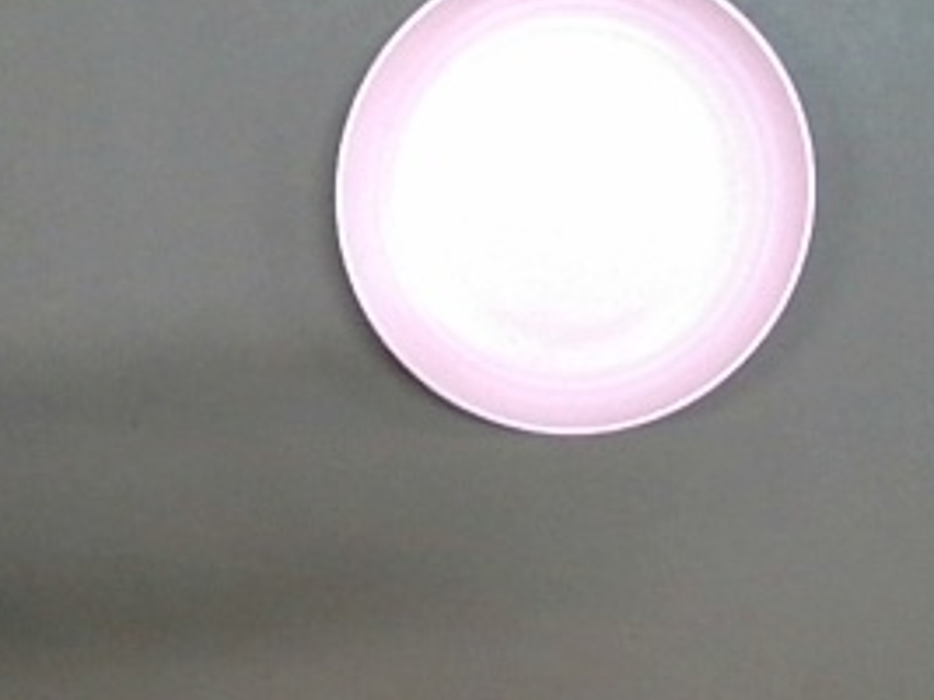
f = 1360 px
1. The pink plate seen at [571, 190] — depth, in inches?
22.3 in
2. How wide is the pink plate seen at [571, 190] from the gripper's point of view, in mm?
197 mm
